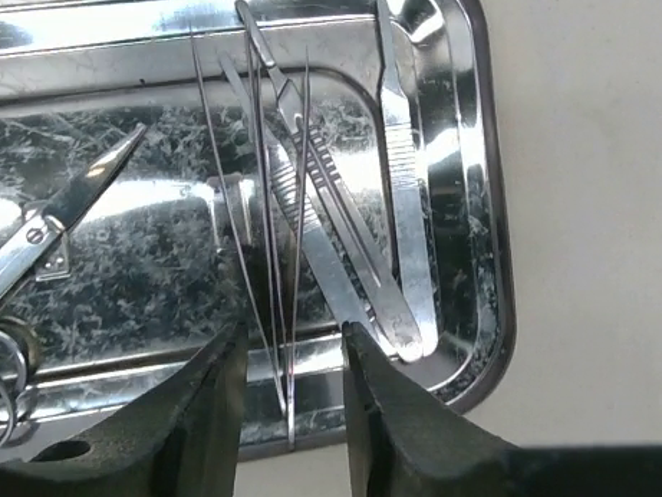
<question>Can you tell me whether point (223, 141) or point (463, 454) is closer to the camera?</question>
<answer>Point (463, 454)</answer>
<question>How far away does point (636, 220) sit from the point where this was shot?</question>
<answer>Roughly 20.8 centimeters</answer>
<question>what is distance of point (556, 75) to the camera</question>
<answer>Roughly 19.8 centimeters</answer>
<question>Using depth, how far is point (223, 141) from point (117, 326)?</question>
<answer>Roughly 7.0 centimeters</answer>
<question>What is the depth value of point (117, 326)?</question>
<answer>Roughly 18.3 centimeters</answer>
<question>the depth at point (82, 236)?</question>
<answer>Roughly 17.9 centimeters</answer>
